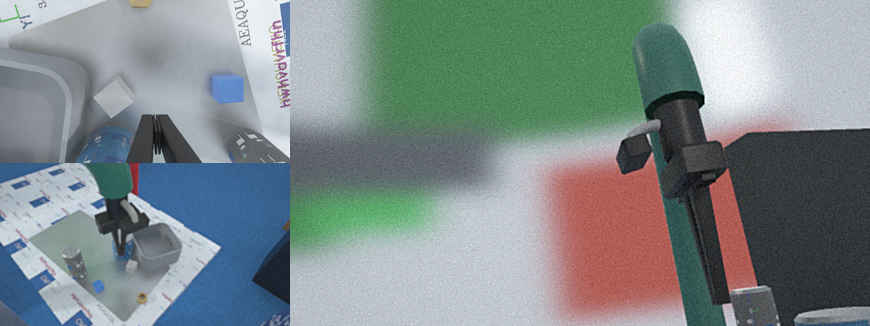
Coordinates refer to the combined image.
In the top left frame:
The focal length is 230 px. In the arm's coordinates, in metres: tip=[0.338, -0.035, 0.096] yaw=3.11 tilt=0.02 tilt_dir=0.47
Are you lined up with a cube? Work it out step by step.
Cube: pixel (114, 97)
Where the gripper would land: (150, 86)
Error right in the image ≈ -0.041 m
Error up in the image ≈ -0.006 m
Image right, in the arm's axes = (cos(yaw), sin(yaw)) = (cos(3.11), sin(3.11)) = (-1.000, 0.032)
Image up, in the arm's axes = (-sin(yaw), cos(yaw)) = (-0.032, -1.000)
Move = error right × image right + error up × image up = -0.041 × (-1.000, 0.032) + (-0.006) × (-0.032, -1.000) = (0.041, 0.005) m
New position = tip + move = (0.338, -0.035) + (0.041, 0.005) = (0.379, -0.030) m
Distance to move = √(0.041² + 0.005²) = 0.041 m
Lined up (within 0.02 m)? 0.041 ≥ 0.02, so no
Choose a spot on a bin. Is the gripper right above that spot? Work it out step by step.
Bin: pixel (41, 107)
Where the gripper would land: (150, 86)
Error right in the image ≈ -0.138 m
Error up in the image ≈ -0.029 m
Image right, in the arm's axes = (cos(yaw), sin(yaw)) = (cos(3.11), sin(3.11)) = (-1.000, 0.032)
Image up, in the arm's axes = (-sin(yaw), cos(yaw)) = (-0.032, -1.000)
Move = error right × image right + error up × image up = -0.138 × (-1.000, 0.032) + (-0.029) × (-0.032, -1.000) = (0.139, 0.025) m
New position = tip + move = (0.338, -0.035) + (0.139, 0.025) = (0.477, -0.010) m
Distance to move = √(0.139² + 0.025²) = 0.141 m
Lined up (within 0.02 m)? 0.141 ≥ 0.02, so no
